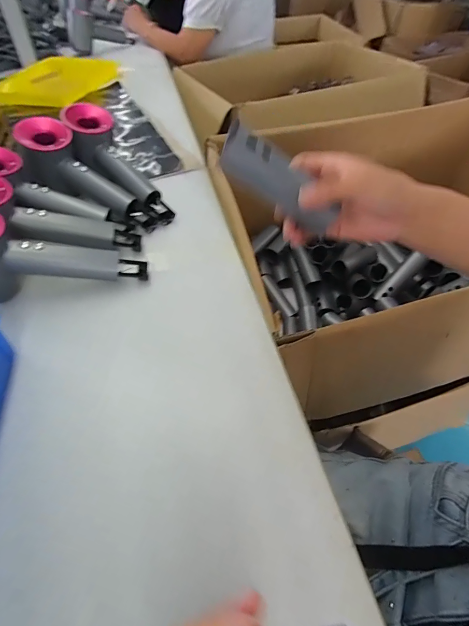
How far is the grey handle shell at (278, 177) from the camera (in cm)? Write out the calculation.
Opposite edges: (224, 141), (332, 224)
Physical span ≈ 12.6 cm
Apparent span = sqrt((332 - 224)^2 + (224 - 141)^2) = 136 px
Focal length ≈ 330 px
Depth = focal length * physical span / apparent span = 330 * 12.6 / 136 = 30.6 cm
